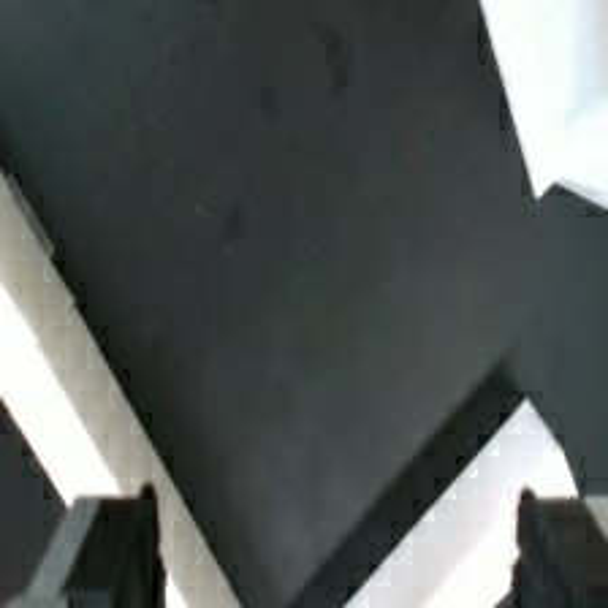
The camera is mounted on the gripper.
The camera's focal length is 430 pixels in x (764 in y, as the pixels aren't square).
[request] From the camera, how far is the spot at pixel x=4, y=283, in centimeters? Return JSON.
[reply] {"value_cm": 16.1}
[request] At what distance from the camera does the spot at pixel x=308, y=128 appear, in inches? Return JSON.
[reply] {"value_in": 7.2}
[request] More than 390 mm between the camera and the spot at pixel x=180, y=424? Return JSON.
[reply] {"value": false}
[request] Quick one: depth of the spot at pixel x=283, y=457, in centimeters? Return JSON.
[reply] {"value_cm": 21.0}
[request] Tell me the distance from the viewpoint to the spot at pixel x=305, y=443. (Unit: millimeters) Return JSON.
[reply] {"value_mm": 209}
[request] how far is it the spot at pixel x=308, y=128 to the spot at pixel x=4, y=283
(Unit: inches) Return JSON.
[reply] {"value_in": 4.8}
